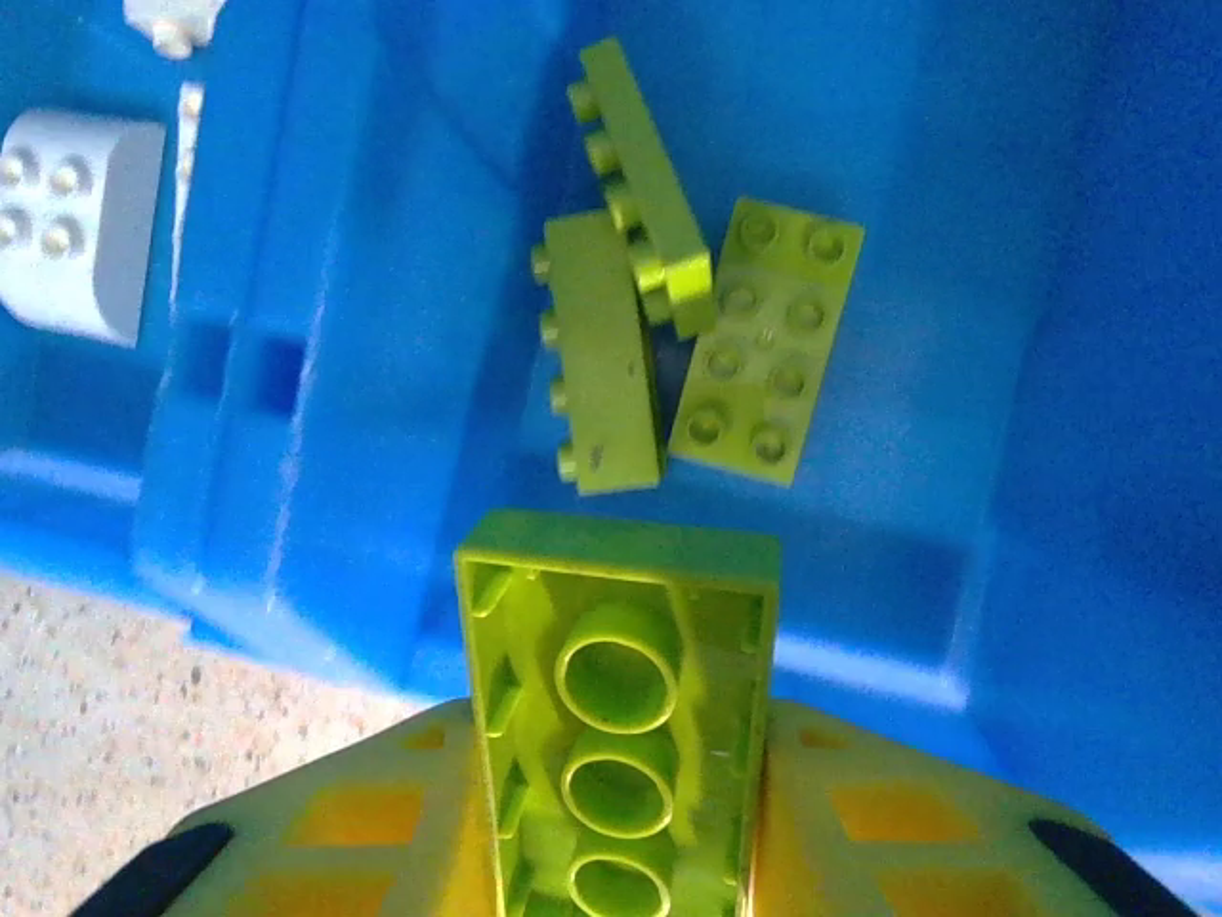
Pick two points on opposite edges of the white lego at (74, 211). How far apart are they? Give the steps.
Real size ≈ 6.1 cm
Opposite edges: (59, 333), (87, 113)
Apparent size = √((87 − 59)² + (333 − 113)²) = 222 px
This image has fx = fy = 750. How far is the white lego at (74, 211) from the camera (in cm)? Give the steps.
Depth = focal length × real size ÷ apparent size = 750 × 6.1 ÷ 222 = 20.6 cm
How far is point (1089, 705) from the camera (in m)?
0.138
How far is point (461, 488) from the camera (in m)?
0.171
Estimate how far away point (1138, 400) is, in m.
0.144
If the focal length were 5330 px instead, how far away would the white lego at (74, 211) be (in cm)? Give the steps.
Depth = focal length × real size ÷ apparent size = 5330 × 6.1 ÷ 222 = 146.5 cm
